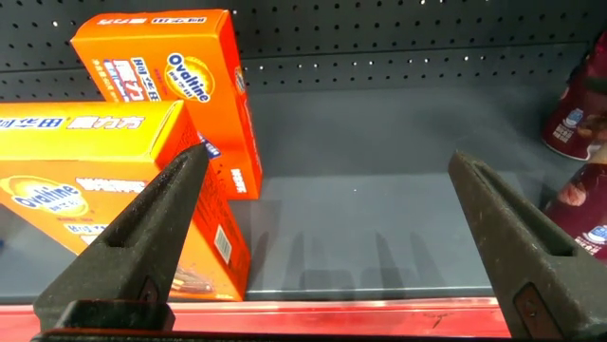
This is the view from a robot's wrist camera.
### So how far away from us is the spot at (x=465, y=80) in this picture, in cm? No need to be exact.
43 centimeters

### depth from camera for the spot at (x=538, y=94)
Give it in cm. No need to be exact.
42 centimeters

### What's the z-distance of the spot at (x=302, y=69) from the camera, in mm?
428 millimeters

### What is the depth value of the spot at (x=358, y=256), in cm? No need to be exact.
28 centimeters

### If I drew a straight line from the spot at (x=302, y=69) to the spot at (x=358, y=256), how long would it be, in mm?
270 millimeters

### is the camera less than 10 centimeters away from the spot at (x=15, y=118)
no

